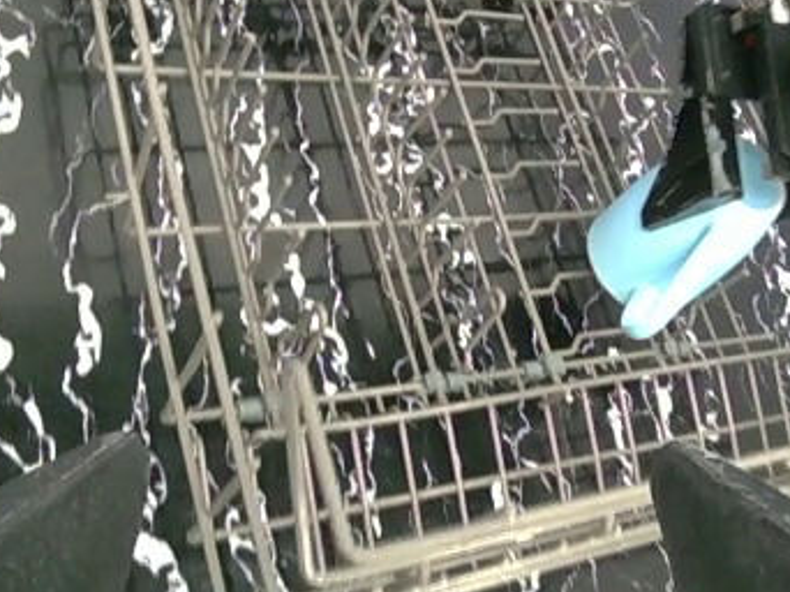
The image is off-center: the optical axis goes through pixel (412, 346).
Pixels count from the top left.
Find the displacement vector from the gripper fingertips to the light blue mug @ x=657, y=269, in centimetres, with components along the camera axes, x forward, y right, z down. -> 39.1, 14.9, -6.5
